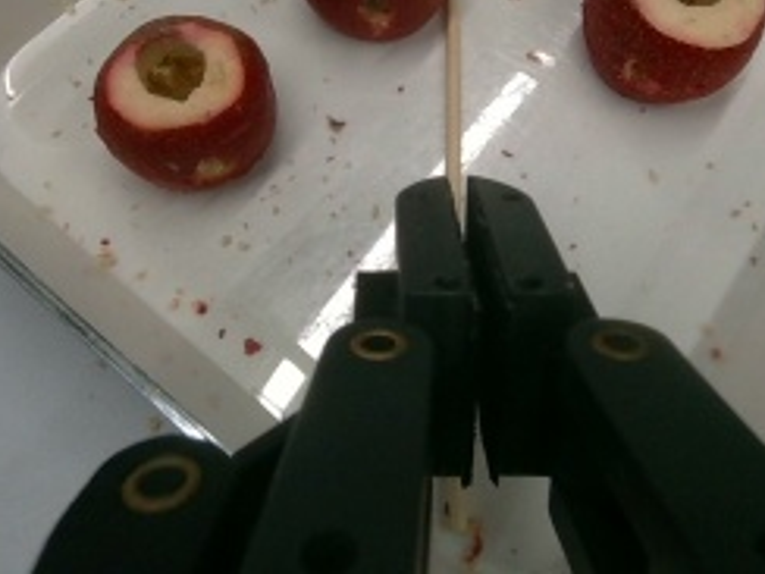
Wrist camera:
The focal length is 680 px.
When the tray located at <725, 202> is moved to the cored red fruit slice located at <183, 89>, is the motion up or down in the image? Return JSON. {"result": "up"}
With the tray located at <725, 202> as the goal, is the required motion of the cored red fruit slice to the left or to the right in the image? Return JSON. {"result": "right"}
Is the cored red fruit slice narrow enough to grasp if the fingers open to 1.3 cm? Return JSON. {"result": false}
